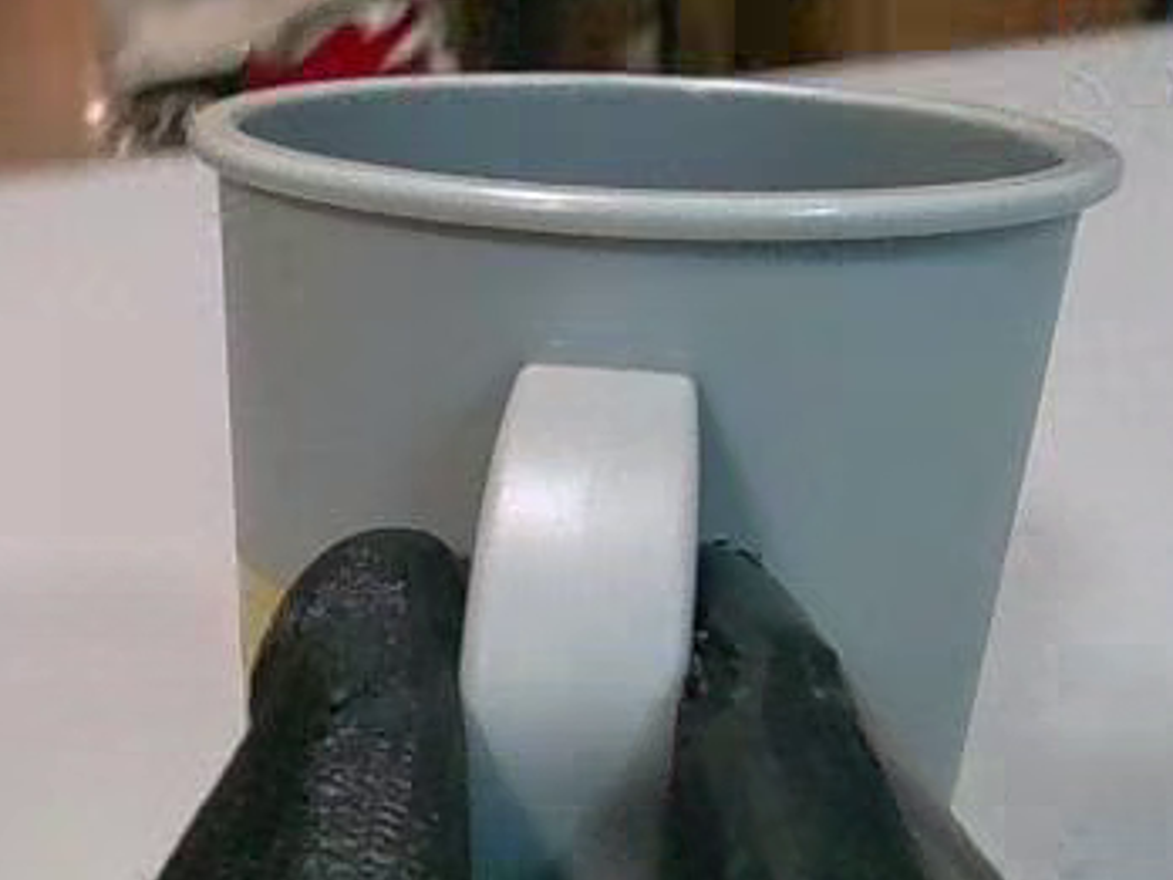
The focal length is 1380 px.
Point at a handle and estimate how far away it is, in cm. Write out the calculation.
Pixel: (581, 615)
Opposite edges: (467, 717), (668, 741)
Span in the image = √((668 - 467)² + (741 - 717)²) = 202 px
Actual span ≈ 1.1 cm
Distance = focal length × actual span / span in the image = 1380 × 1.1 / 202 = 7.5 cm
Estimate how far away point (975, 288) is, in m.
0.11
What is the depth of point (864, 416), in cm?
10.7
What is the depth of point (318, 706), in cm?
7.1
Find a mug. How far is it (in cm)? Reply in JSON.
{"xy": [581, 328], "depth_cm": 10.2}
